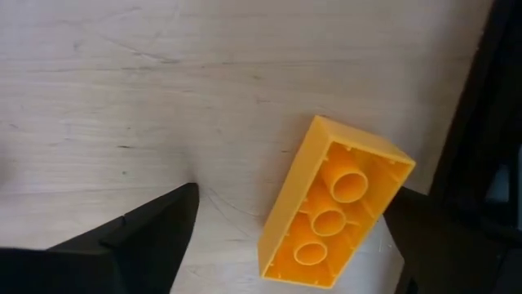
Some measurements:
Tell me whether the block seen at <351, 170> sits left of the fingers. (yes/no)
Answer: No
